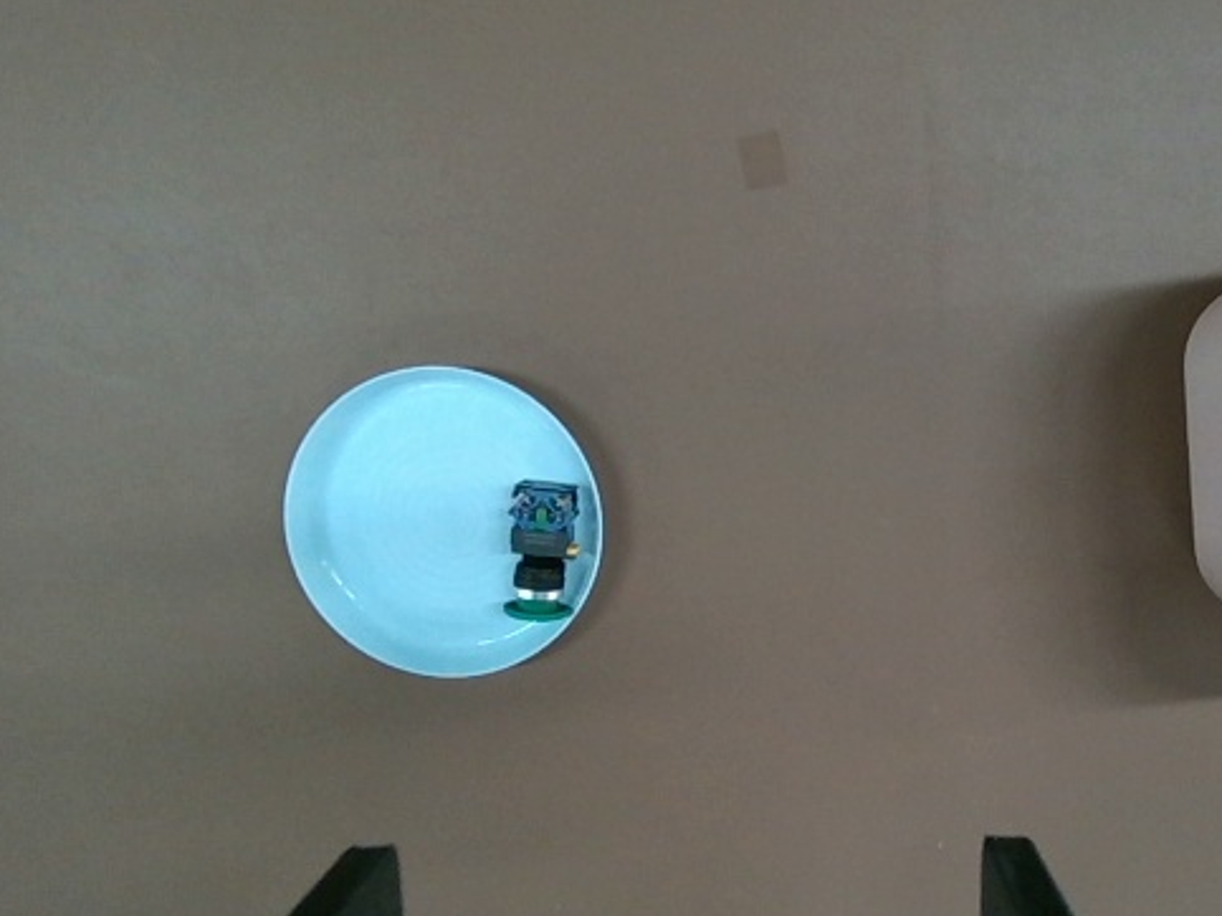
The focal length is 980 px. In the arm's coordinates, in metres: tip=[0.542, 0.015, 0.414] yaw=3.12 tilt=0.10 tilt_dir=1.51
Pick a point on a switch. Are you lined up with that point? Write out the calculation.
Switch: pixel (545, 552)
Where the gripper would land: (744, 459)
Offset right in the picture ≈ -0.114 m
Offset up in the picture ≈ -0.045 m
Picture right, in the arm's axes = (cos(yaw), sin(yaw)) = (cos(3.12), sin(3.12)) = (-1.000, 0.022)
Picture up, in the arm's axes = (-sin(yaw), cos(yaw)) = (-0.022, -1.000)
Move = offset right * picture right + offset up * picture up = -0.114 * (-1.000, 0.022) + (-0.045) * (-0.022, -1.000) = (0.115, 0.042) m
Goal = tip + move = (0.542, 0.015) + (0.115, 0.042) = (0.657, 0.057) m
Length of the move = sqrt(0.115^2 + 0.042^2) = 0.122 m
Lined up (within 0.02 m)? 0.122 >= 0.02, so no
